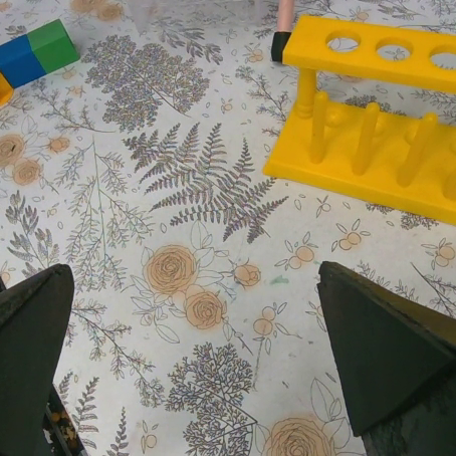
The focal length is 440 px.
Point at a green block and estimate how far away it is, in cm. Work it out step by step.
Position in the image: (52, 46)
Edge pixels: (35, 55), (69, 38)
Apparent span = sqrt((69 - 35)^2 + (55 - 38)^2) = 38 px
Physical span: about 3.9 cm
Distance from the camera = focal length * physical span / apparent span = 440 * 3.9 / 38 = 45.2 cm
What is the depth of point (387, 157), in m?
0.320
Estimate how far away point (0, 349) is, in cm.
9.6
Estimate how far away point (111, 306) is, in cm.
31.9
